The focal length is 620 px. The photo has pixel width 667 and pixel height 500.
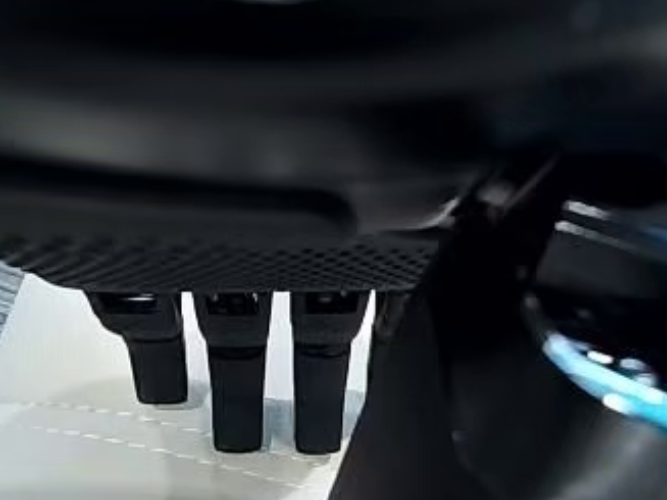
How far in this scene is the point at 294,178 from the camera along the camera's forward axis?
0.224 feet

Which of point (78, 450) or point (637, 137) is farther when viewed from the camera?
point (78, 450)

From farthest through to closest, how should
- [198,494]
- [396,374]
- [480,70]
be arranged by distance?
[198,494] > [396,374] > [480,70]

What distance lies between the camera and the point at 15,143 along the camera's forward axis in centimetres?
6.2

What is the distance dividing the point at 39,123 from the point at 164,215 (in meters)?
0.016

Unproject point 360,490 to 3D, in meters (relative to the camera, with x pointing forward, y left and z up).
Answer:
(0.088, -0.004, -0.036)

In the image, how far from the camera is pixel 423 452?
77 mm

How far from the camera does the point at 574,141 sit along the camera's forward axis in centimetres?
6.7

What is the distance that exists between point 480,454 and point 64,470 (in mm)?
145

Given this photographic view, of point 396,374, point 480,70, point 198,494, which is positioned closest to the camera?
point 480,70

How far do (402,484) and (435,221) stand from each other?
3.5 cm

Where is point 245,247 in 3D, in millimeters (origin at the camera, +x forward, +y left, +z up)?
(80, 11, 0)

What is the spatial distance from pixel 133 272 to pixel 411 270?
4.2cm

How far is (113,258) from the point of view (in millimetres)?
86

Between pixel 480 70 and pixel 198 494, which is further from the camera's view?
pixel 198 494

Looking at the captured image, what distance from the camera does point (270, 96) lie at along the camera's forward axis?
59 millimetres

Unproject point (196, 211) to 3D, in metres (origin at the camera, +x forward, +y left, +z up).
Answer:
(0.071, 0.016, 0.004)

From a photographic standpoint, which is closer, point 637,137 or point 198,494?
point 637,137

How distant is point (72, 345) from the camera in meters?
0.182

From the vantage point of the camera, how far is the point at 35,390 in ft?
0.582

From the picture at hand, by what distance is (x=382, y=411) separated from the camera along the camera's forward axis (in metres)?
0.087
